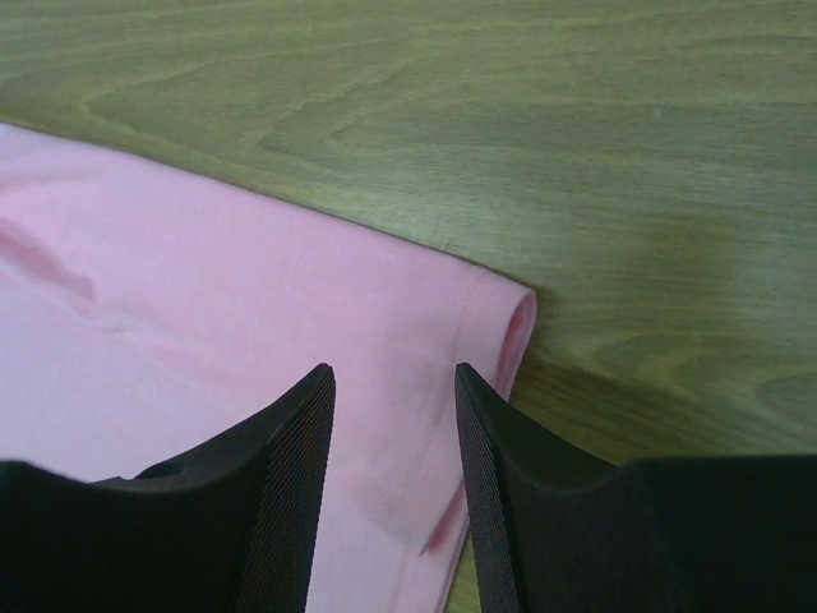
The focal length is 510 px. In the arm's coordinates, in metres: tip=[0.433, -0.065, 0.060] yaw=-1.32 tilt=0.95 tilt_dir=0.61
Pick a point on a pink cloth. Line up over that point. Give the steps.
Pink cloth: at (171, 296)
Where the gripper would land: (445, 361)
Error right in the image ≈ -0.147 m
Error up in the image ≈ 0.026 m
Image right, in the arm's axes = (cos(yaw), sin(yaw)) = (cos(-1.32), sin(-1.32)) = (0.248, -0.969)
Image up, in the arm's axes = (-sin(yaw), cos(yaw)) = (0.969, 0.248)
Move = error right × image right + error up × image up = -0.147 × (0.248, -0.969) + 0.026 × (0.969, 0.248) = (-0.011, 0.149) m
Goal = tip + move = (0.433, -0.065) + (-0.011, 0.149) = (0.422, 0.084) m
Distance to move = √((-0.011)² + 0.149²) = 0.149 m
Lined up already (within 0.02 m)? 0.149 ≥ 0.02, so no
